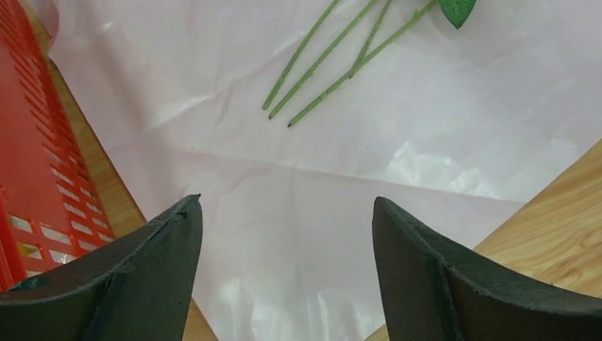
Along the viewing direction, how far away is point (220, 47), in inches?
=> 17.1
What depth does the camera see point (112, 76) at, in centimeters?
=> 41.2
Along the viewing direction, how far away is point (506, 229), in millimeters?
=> 377
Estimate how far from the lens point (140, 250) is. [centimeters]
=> 9.2
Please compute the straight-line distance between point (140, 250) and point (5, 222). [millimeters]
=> 107
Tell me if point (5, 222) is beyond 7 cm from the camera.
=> Yep
